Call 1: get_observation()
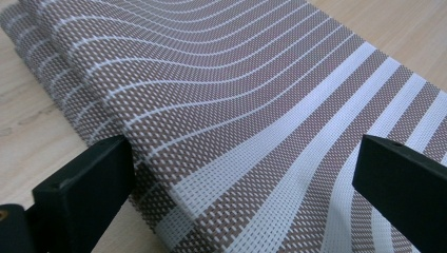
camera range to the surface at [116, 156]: 73mm
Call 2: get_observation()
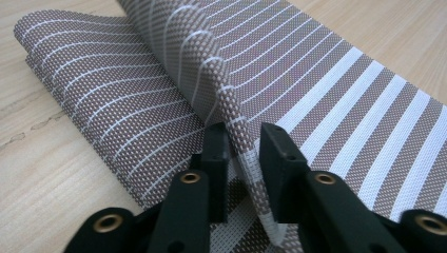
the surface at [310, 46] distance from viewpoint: 215mm
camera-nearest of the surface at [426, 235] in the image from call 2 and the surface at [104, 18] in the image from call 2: the surface at [426, 235] in the image from call 2
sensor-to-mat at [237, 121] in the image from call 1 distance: 118mm
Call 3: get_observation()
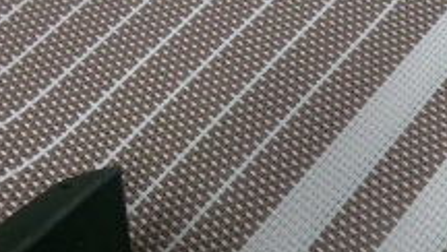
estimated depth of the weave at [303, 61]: 116mm
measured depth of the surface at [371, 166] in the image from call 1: 81mm
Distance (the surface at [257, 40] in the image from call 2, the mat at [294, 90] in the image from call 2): 61mm
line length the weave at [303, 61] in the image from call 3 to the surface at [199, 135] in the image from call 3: 33mm
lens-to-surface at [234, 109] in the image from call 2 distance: 92mm
